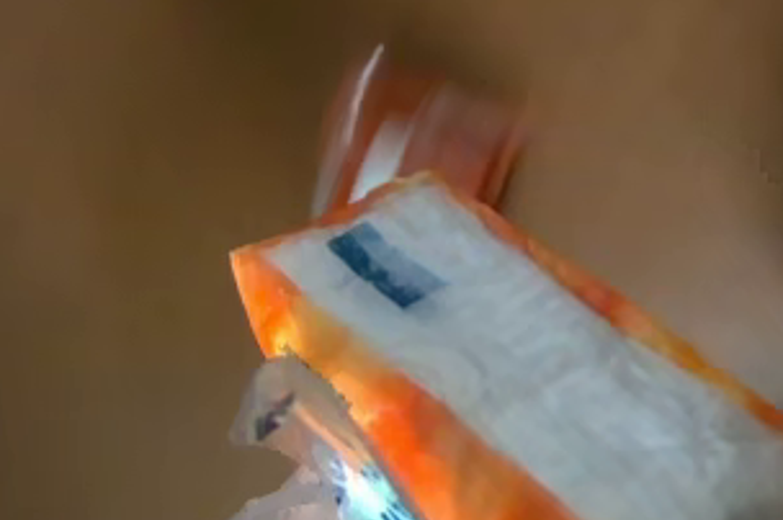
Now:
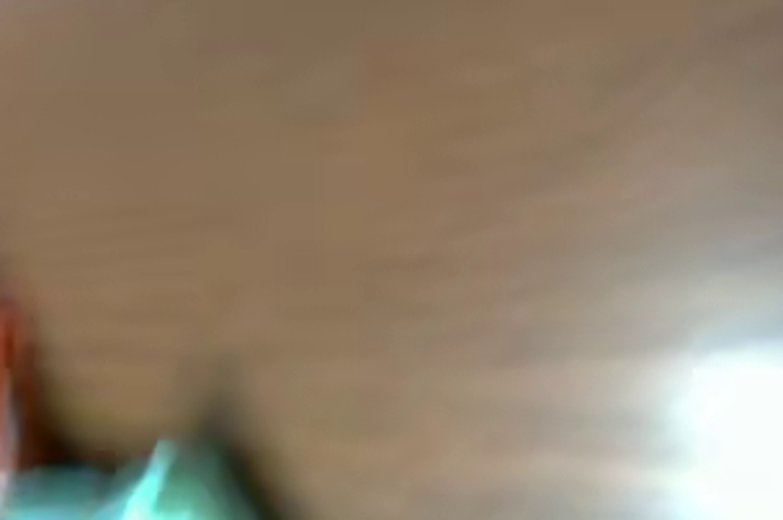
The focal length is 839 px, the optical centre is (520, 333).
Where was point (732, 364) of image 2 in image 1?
out of view
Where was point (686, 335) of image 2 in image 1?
out of view
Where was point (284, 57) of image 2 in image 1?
out of view
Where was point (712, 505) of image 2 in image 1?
out of view
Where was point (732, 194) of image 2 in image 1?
out of view
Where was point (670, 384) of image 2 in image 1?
out of view
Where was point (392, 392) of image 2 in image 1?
out of view
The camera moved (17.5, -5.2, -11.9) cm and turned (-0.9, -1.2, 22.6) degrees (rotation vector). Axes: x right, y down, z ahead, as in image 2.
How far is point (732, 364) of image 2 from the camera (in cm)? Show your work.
Same point in image 1: out of view, so can't triangulate
Estimated depth ≈ 18.7 cm
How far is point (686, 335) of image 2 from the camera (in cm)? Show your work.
Same point in image 1: out of view, so can't triangulate
Estimated depth ≈ 19.0 cm
